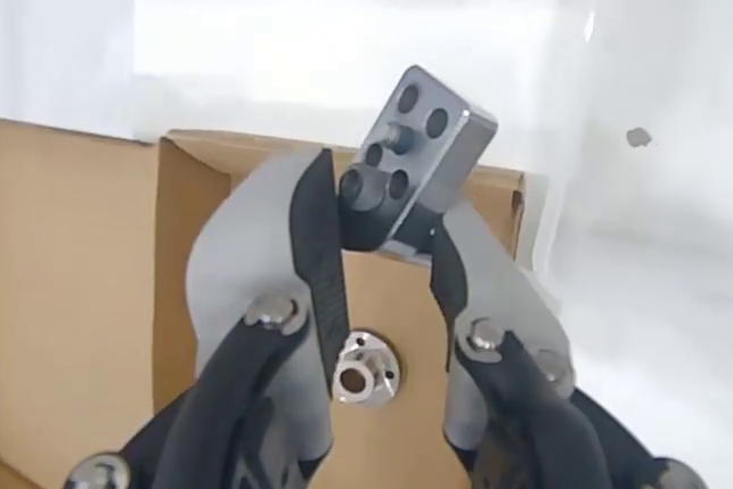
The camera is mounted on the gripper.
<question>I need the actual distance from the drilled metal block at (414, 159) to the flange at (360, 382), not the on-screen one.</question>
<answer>Approx. 28.4 centimeters.</answer>
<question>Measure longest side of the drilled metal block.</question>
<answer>Approx. 4.2 centimeters.</answer>
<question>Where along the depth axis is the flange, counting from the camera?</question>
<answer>Approx. 37.6 centimeters.</answer>
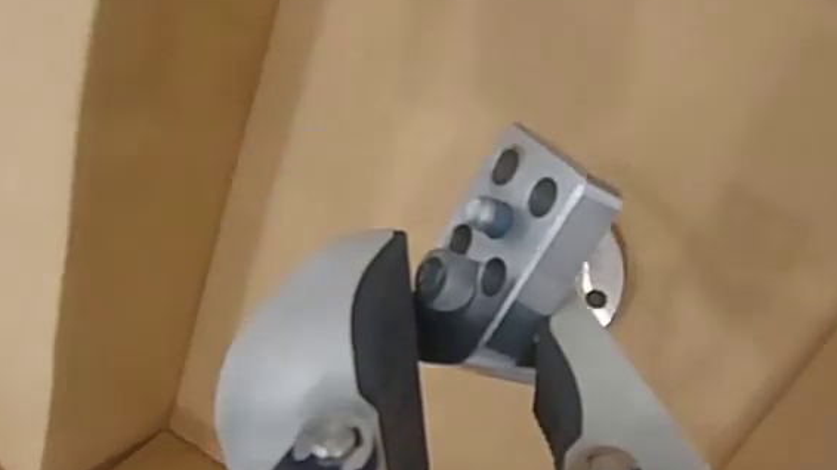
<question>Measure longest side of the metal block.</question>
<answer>Approx. 4.1 centimeters.</answer>
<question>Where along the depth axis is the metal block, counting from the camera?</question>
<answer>Approx. 12.3 centimeters.</answer>
